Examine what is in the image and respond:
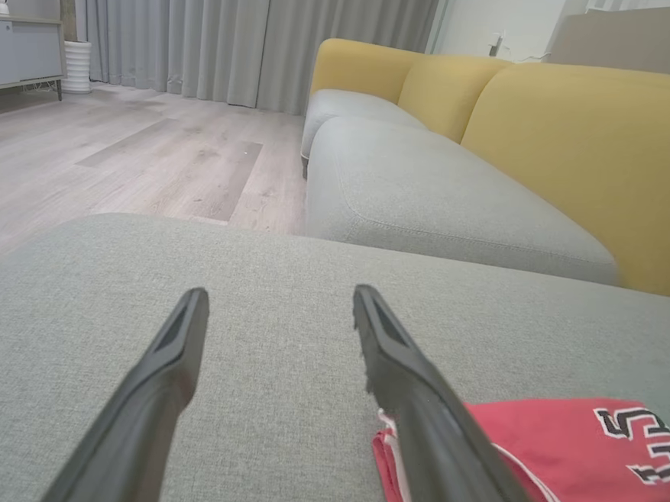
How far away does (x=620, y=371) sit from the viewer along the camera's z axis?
1.123 feet

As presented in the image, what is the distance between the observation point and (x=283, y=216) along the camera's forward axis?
145.0 cm

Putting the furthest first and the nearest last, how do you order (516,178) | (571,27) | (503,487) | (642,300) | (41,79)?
(41,79)
(571,27)
(516,178)
(642,300)
(503,487)

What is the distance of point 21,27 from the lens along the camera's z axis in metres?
1.896

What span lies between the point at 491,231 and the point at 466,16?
2.619 meters

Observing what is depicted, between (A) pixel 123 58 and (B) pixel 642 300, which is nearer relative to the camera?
(B) pixel 642 300

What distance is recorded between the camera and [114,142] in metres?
1.823

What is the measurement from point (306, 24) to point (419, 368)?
3880mm

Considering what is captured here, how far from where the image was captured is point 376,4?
3355mm

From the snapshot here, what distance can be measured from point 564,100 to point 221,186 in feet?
3.996

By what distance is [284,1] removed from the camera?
10.704ft

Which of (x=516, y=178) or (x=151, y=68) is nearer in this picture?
(x=516, y=178)

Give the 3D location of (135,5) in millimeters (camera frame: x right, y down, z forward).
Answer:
(-1767, -2209, 3124)

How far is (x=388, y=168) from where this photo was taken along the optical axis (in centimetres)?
90.1

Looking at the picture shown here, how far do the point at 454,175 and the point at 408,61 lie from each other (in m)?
2.099

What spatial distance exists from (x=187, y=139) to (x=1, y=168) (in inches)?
39.69

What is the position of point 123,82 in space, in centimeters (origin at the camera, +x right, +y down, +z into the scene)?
(-204.6, -165.1, 339.3)

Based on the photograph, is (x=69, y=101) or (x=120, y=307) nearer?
(x=120, y=307)

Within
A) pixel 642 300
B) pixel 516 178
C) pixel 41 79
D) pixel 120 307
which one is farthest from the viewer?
pixel 41 79

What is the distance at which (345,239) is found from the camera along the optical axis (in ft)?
2.296

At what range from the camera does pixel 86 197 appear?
121.7 cm

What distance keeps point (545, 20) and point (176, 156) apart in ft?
6.005

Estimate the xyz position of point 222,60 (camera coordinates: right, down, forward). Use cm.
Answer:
(-104.3, -178.1, 340.6)
